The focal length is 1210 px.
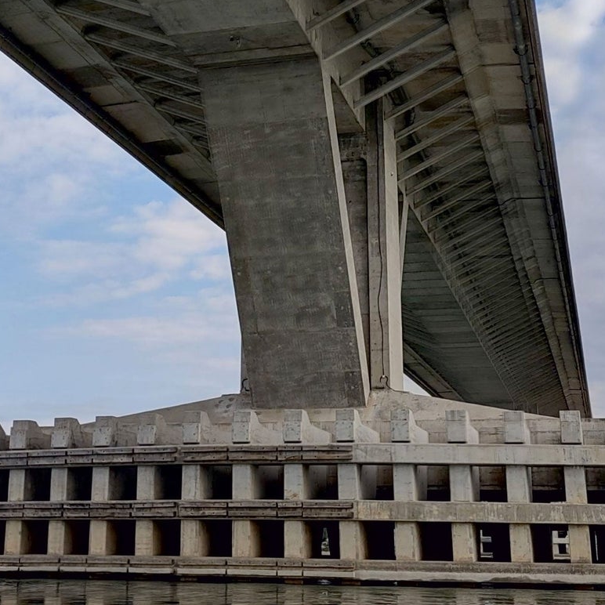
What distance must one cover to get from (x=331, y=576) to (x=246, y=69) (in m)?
11.0

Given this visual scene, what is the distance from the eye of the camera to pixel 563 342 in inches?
2790

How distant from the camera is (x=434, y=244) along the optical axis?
47.3m

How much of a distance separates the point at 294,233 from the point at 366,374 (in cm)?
366

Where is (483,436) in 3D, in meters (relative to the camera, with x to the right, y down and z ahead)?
(3.44, 2.52, 23.70)

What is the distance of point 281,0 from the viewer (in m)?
23.6

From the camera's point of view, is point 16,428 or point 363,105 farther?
point 363,105

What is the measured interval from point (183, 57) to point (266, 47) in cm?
387

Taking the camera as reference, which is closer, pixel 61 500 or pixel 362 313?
pixel 61 500

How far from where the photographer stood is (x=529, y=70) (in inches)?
1236

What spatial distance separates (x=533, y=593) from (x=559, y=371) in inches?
2469

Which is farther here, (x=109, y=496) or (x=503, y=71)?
(x=503, y=71)

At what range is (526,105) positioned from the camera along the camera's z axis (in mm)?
34697

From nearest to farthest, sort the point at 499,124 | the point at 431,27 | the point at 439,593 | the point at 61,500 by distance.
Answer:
the point at 439,593
the point at 61,500
the point at 431,27
the point at 499,124

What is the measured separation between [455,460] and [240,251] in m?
7.48

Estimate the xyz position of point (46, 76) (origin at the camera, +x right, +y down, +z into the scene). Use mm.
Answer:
(-6977, -6162, 32331)

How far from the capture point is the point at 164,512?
23331 mm

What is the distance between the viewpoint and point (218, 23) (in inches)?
962

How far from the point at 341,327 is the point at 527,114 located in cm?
1175

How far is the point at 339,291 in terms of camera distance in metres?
27.1

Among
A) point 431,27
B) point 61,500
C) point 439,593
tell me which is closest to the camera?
point 439,593

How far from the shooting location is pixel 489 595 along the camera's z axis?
19.7 m

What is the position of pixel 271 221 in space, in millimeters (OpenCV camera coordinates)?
(-691, -1815, 27047)
